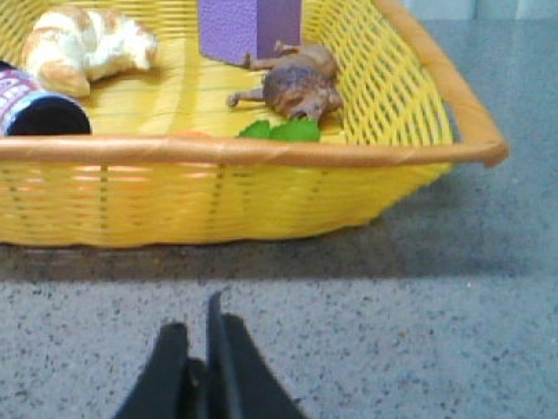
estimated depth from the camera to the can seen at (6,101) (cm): 35.0
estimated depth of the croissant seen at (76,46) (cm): 48.0
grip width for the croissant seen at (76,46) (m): 0.092
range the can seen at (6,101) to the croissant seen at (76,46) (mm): 142
